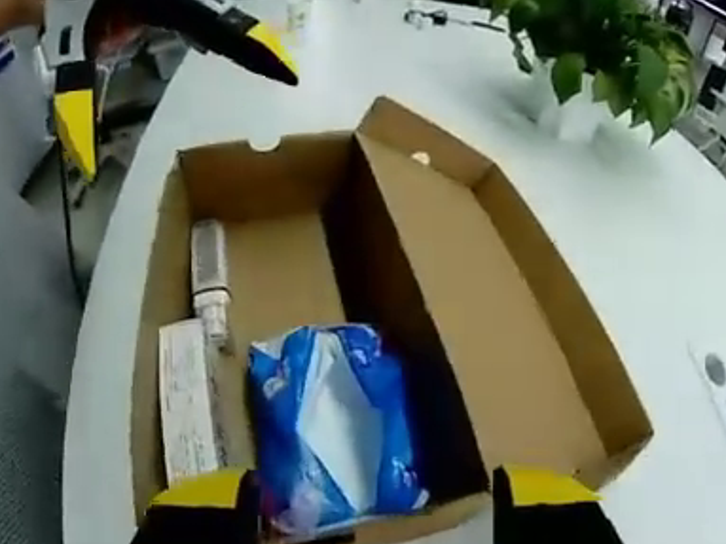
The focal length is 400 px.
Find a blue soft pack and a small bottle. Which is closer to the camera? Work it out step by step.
Blue soft pack: at (334, 425), depth ≈ 19.8 cm
Small bottle: at (211, 285), depth ≈ 27.7 cm
Depths: 19.8 < 27.7
Answer: blue soft pack
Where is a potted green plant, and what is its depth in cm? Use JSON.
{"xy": [599, 29], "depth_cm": 38.1}
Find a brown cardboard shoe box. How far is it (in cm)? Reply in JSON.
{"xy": [524, 285], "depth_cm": 32.6}
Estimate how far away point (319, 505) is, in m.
0.17
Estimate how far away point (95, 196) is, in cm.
147.2
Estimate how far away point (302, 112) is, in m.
0.52
